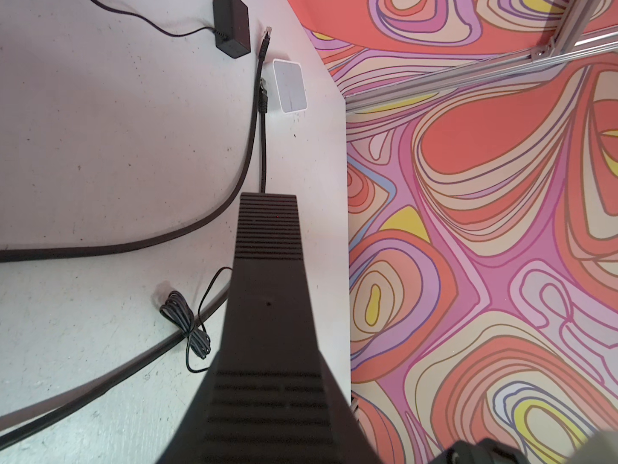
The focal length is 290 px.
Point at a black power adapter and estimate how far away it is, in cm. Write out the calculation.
Position in the image: (231, 23)
Opposite edges: (214, 25), (248, 23)
Size in the image = sqrt((248 - 214)^2 + (25 - 23)^2) = 34 px
Physical size ≈ 3.9 cm
Distance from the camera = focal length * physical size / size in the image = 290 * 3.9 / 34 = 33.3 cm
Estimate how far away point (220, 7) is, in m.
0.309
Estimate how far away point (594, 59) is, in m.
0.590
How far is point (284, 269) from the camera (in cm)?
9.2
